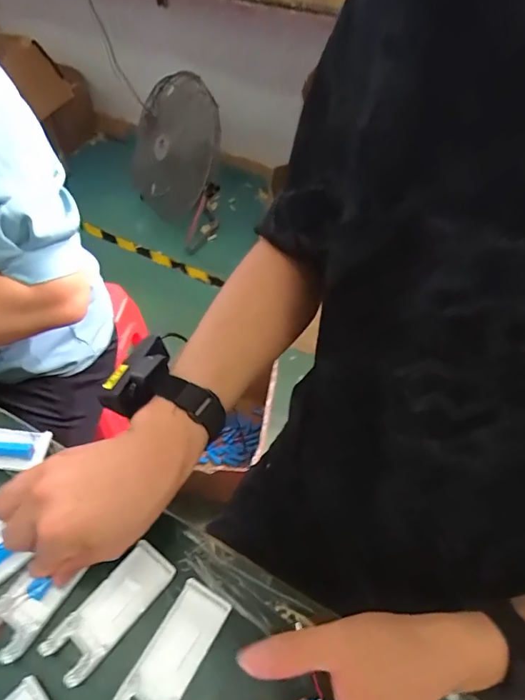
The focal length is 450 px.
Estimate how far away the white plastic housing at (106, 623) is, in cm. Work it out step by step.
Opposite edges: (173, 566), (64, 684)
Physical size ≈ 12.2 cm
Size in pixels = √((173 - 64)² + (684 - 566)²) = 161 px
Distance from the camera = focal length × physical size / size in pixels = 450 × 12.2 / 161 = 34.1 cm
